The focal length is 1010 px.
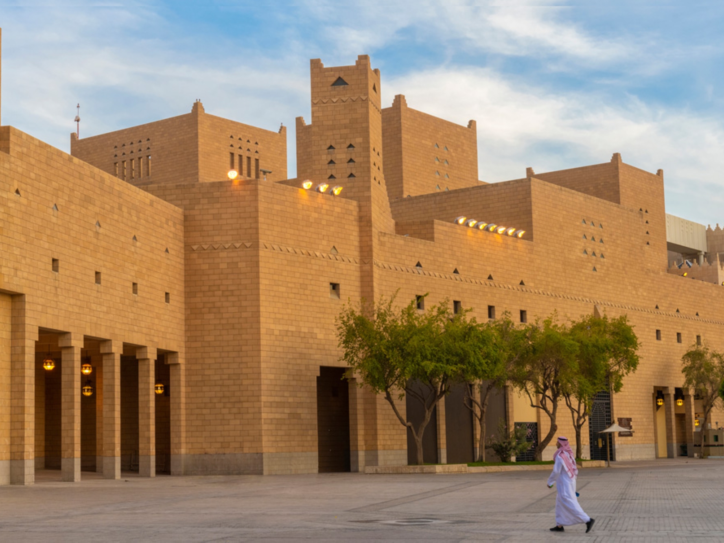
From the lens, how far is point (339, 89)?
127ft

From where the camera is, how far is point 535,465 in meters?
37.5

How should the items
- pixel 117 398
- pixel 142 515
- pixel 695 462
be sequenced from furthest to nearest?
1. pixel 695 462
2. pixel 117 398
3. pixel 142 515

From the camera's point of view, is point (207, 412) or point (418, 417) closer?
point (207, 412)

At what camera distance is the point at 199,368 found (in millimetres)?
33767

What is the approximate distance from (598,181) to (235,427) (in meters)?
35.1

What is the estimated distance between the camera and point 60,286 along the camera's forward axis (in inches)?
1085

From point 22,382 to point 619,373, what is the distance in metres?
29.0

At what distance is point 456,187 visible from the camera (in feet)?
205

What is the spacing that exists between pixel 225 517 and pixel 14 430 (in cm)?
1134

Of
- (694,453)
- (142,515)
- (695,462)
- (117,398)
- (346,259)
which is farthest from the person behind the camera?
(694,453)

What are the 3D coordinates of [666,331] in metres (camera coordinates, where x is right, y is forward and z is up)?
(16.88, 55.79, -3.31)

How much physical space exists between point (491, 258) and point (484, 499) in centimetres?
2471

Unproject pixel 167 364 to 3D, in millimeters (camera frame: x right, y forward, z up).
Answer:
(-6598, 34051, -3134)

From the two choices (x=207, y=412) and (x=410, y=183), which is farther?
(x=410, y=183)

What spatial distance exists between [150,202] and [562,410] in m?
23.6

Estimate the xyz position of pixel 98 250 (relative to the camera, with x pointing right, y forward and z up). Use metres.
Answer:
(-7.70, 29.41, 0.61)

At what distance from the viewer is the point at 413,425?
129 ft

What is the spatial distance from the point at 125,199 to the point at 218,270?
4603mm

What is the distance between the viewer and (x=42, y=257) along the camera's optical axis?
26823 mm

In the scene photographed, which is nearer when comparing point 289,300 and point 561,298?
point 289,300

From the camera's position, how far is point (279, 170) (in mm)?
62578

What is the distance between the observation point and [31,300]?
85.9 feet
